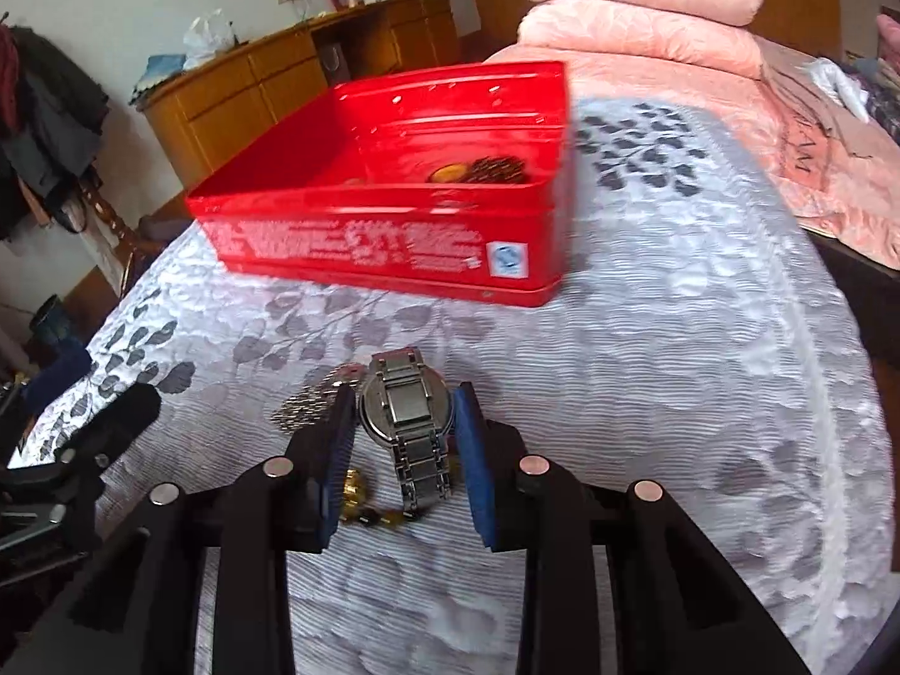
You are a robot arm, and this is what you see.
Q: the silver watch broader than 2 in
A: No.
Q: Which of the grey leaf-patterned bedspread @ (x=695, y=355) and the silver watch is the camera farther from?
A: The grey leaf-patterned bedspread.
